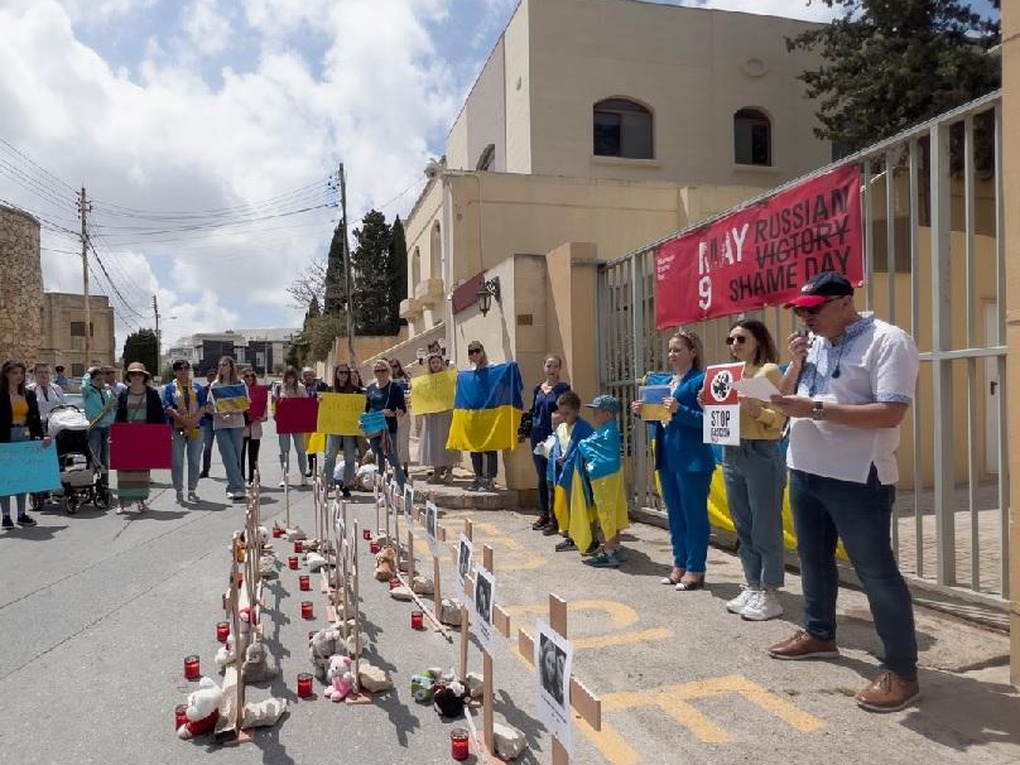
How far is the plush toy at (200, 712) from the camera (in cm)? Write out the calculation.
Endpoints: (205, 677), (196, 737)
Real span ≈ 25.9 cm
Apparent span = sqrt((205 - 196)^2 + (737 - 677)^2) = 61 px
Focal length ≈ 730 px
Distance = focal length * real span / apparent span = 730 * 25.9 / 61 = 310.0 cm
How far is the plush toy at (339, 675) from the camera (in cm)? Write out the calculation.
Endpoints: (340, 654), (340, 701)
Real span ≈ 22.9 cm
Apparent span = 701 - 654 = 47 px
Distance = focal length * real span / apparent span = 730 * 22.9 / 47 = 355.7 cm
